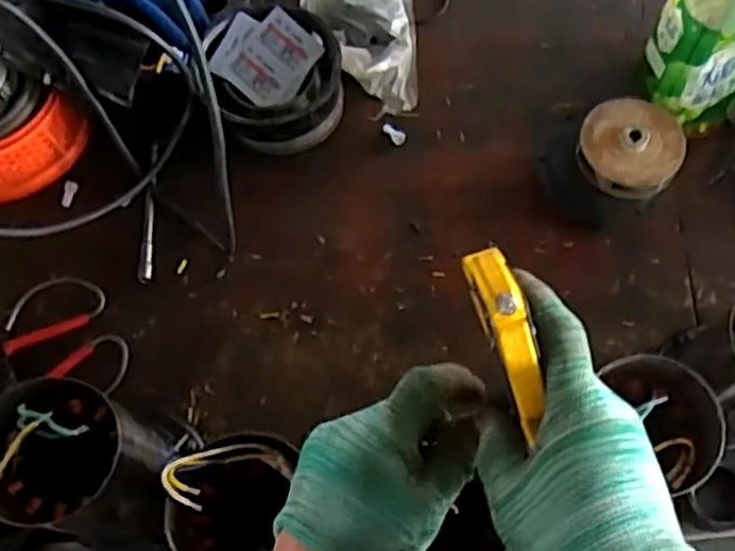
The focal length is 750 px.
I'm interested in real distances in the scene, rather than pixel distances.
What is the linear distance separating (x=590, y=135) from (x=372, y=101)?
218 mm

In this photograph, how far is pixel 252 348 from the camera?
0.67 m

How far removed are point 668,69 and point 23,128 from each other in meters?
0.58

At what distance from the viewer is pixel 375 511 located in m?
0.37

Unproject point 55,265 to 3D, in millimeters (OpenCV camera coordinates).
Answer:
(-282, -7, 712)

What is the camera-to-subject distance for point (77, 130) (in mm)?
750

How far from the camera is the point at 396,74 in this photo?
73.0 centimetres

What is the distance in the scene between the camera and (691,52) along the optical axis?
1.987ft

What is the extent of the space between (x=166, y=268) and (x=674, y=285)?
0.47 m

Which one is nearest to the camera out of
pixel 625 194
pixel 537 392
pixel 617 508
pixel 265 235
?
pixel 617 508

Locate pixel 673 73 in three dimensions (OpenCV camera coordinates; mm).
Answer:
(267, -175, 634)

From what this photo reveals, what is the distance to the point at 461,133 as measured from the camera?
2.447 ft

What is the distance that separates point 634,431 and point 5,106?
0.63 m

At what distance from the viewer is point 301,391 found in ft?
2.15

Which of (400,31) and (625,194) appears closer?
(625,194)

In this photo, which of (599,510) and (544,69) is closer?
(599,510)

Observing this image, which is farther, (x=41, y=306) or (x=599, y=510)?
(x=41, y=306)

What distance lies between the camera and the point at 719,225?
685 millimetres

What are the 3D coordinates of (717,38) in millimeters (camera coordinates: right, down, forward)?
(281, -189, 583)

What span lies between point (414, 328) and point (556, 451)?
0.35m

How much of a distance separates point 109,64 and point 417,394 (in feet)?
1.55

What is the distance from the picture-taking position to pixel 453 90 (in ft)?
2.50

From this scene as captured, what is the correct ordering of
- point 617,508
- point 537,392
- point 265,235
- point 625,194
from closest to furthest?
1. point 617,508
2. point 537,392
3. point 625,194
4. point 265,235
